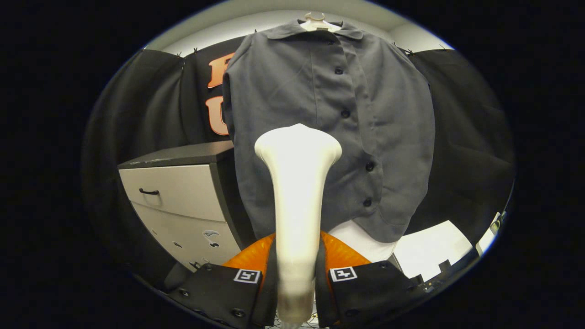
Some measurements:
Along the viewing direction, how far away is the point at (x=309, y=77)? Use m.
Approximately 0.219 meters.

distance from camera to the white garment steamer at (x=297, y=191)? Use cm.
Looks like 12.2 centimeters.

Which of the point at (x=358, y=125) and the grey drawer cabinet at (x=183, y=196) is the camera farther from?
The grey drawer cabinet at (x=183, y=196) is more distant.

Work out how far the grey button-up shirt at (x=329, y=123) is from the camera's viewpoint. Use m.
The depth is 0.234 meters.

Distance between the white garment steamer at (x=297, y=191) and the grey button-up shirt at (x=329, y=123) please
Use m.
Straight line: 0.165 meters.

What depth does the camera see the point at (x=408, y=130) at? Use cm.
22.9 centimeters.

